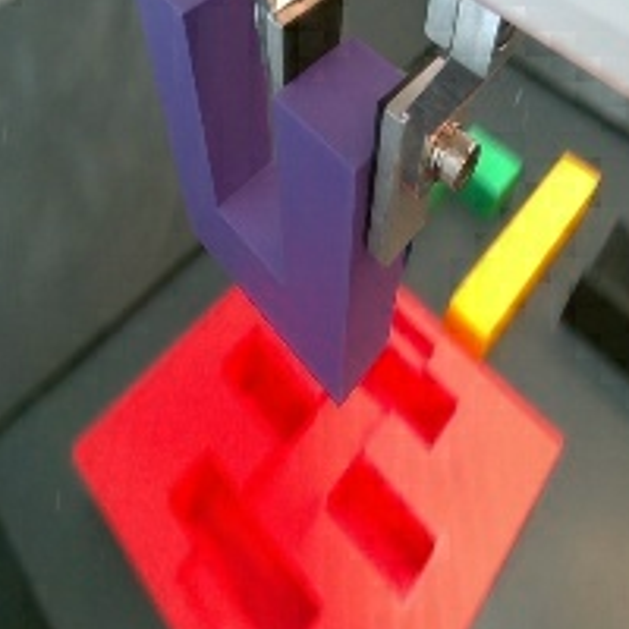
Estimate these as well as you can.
1. how far is pixel (492,344) from pixel (529,501) in real life
In centimeters, please.
It comes to 12.6 cm.
2. Quick sanity check: pixel (234,611) more than 20 cm out from the camera? Return a boolean.
True
3. Out of pixel (617,190) and pixel (608,316), which one is the farther away?
Pixel (617,190), I'd say.
4. what depth is pixel (325,228) at
In centimeters, please.
Close to 13.9 cm.
5. Distance of pixel (529,501) from the lens (centimeters)?
About 30.9 cm.
6. ok so pixel (492,344) and pixel (256,294), which one is further away from the camera in this shot
Looks like pixel (492,344).
7. How far does pixel (608,316) sit from pixel (617,190) (centimeters)?
The distance is about 17.2 cm.
